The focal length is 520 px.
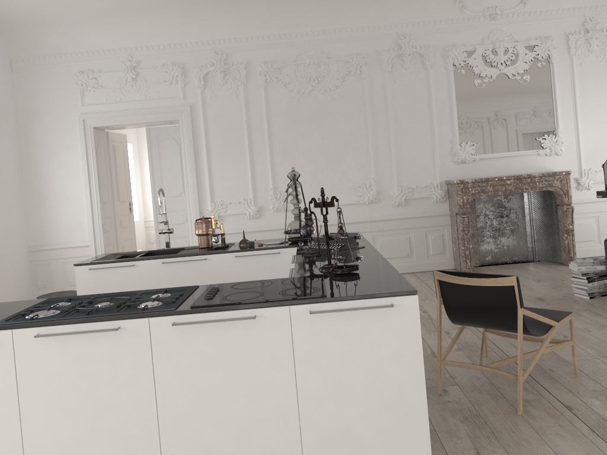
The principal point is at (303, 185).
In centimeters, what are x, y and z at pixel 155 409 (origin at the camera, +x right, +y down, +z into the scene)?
(-66, 100, 235)

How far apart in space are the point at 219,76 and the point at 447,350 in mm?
5084

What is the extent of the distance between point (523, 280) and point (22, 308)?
5.41m

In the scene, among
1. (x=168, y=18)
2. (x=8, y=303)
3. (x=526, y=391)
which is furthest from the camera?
(x=168, y=18)

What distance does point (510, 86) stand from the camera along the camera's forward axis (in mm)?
7276

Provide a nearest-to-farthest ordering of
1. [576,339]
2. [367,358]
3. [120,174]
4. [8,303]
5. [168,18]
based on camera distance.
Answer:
1. [367,358]
2. [8,303]
3. [576,339]
4. [168,18]
5. [120,174]

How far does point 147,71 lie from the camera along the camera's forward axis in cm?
728

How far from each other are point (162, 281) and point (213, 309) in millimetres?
2195

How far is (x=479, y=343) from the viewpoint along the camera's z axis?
418cm

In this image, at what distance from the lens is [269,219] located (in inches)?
288

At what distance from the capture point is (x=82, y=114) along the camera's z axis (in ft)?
24.0

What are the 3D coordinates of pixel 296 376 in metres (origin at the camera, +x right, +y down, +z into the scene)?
(-0.03, 0.85, 2.34)

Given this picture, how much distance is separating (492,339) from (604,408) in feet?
4.31

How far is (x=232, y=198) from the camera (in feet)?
24.0

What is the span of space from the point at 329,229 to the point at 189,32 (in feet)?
11.0

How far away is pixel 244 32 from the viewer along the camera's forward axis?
7.25 metres

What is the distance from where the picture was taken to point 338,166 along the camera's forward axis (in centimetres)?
730

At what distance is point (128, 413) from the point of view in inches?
92.5

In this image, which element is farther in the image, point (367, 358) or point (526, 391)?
point (526, 391)

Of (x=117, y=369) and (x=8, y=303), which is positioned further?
(x=8, y=303)

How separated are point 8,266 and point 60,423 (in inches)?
206

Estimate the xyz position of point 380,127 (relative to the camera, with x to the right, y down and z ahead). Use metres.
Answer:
(1.08, -0.81, 7.29)

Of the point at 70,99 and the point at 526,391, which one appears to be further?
the point at 70,99
